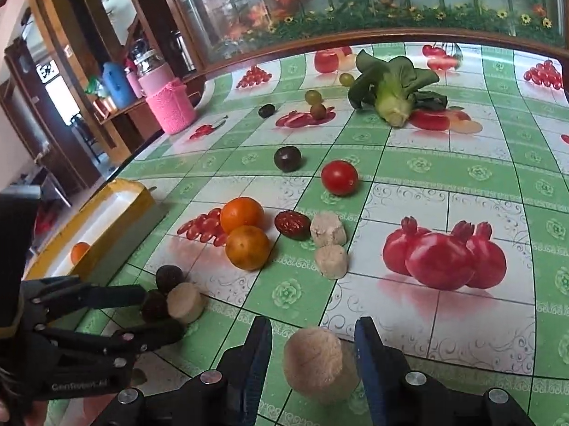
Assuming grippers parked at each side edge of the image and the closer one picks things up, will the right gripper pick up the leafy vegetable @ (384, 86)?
yes
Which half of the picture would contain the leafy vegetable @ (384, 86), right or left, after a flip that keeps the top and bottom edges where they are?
left
